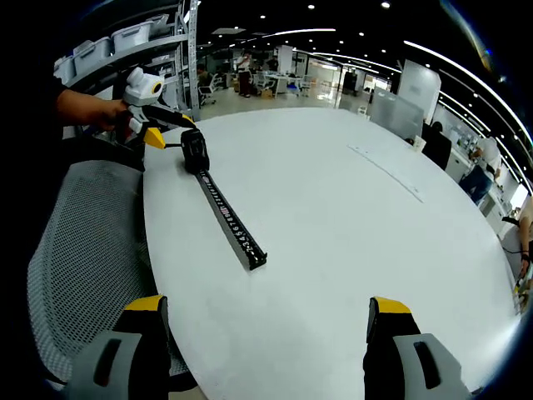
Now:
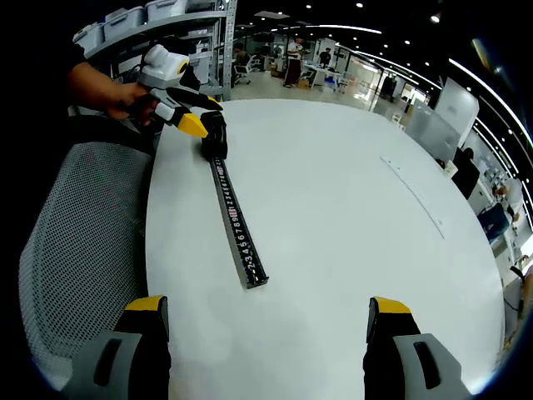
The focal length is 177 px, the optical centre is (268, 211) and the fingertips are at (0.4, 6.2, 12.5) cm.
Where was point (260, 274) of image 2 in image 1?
[258, 253]
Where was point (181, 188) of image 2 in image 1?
[173, 198]
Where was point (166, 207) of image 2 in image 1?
[163, 216]
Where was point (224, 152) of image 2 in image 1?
[207, 165]
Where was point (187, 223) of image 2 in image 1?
[185, 227]
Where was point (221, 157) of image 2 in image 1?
[204, 169]
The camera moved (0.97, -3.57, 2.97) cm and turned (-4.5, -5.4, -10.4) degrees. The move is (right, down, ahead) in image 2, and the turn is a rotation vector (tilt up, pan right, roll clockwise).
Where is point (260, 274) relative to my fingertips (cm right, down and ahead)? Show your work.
Match in image 1: (258, 253)
Lens distortion: small
Corrected for the turn = (258, 253) rotated by (4.5, 5.4, 10.4) degrees = (269, 238)
Disparity in y = 238 - 274 = -36 px
Pixels from centre = 238 - 211 = 27 px
Depth = (focal length · move down - pixels from centre · move ahead) / disparity = (177 · (-3.57) - 27 · 2.97) / (-36) = (-631.89 - 80.19) / (-36) = -712.08 / (-36) = 19.8 cm
Right of the camera ≈ -0.9 cm
Down from the camera ≈ 7.3 cm
Offset = (right, down, depth) - fingertips = (-0.9, 7.3, 19.8) - (0.4, 6.2, 12.5) = (-1.3, 1.1, 7.3) cm
Between the fingers? no
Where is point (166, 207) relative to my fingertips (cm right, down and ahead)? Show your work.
Match in image 1: (163, 216)
Lens distortion: too large to triangulate
Depth by eye ≈ 24.2 cm
Right of the camera ≈ -15.7 cm
Down from the camera ≈ -0.6 cm
Offset = (right, down, depth) - fingertips = (-15.7, -0.6, 24.2) - (0.4, 6.2, 12.5) = (-16.1, -6.8, 11.7) cm
Between the fingers? no
